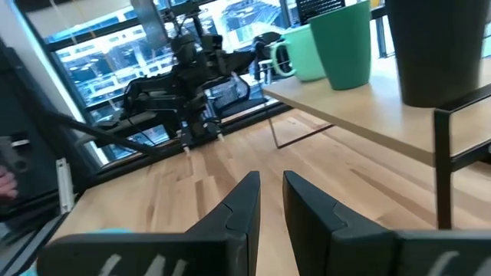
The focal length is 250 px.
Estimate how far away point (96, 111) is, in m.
3.617
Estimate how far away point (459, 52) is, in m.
0.197
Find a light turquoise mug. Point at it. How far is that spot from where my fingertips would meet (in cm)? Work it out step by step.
Where the fingertips would meet: at (273, 181), depth ~ 10.9 cm
Light turquoise mug: at (299, 42), depth ~ 42.7 cm
Forward = object depth - fingertip depth = 42.7 - 10.9 = 31.8 cm
Right of the fingertips ~ 7.5 cm
Down from the fingertips ~ -18.4 cm
Total distance = sqrt(forward**2 + right**2 + down**2) = sqrt(31.8**2 + 7.5**2 + (-18.4)**2) = 37.5 cm
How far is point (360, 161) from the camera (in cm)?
44.1
